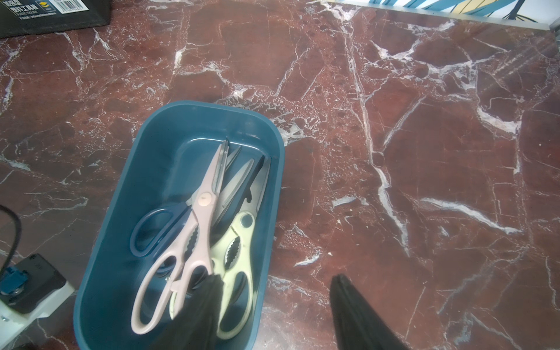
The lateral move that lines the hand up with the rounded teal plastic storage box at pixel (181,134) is 0.13 meters left.
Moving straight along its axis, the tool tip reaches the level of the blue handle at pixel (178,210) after 0.13 meters.
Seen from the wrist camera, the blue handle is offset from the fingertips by 0.12 meters left.
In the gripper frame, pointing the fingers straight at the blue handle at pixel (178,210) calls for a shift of 0.12 meters left and 0.06 meters down.
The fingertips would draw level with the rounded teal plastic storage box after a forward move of 0.20 meters.
